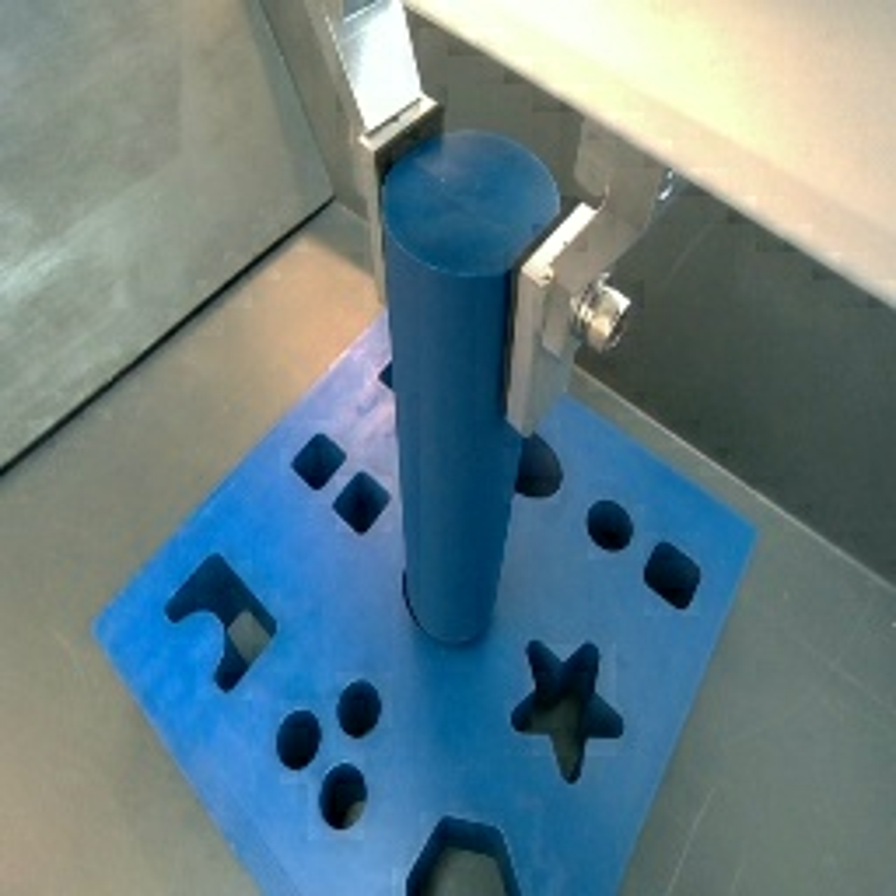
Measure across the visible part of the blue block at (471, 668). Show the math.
Actual size: about 23.7 cm
Edge pixels: (170, 540), (669, 752)
Size in pixels = sqrt((669 - 170)^2 + (752 - 540)^2) = 542 px
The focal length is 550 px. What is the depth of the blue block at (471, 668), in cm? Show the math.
Distance from the camera = focal length * actual size / size in pixels = 550 * 23.7 / 542 = 24.0 cm
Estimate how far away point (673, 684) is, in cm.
22.9
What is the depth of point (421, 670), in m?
0.23
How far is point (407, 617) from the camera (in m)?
0.25
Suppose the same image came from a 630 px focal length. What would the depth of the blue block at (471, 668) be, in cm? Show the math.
Distance from the camera = focal length * actual size / size in pixels = 630 * 23.7 / 542 = 27.5 cm
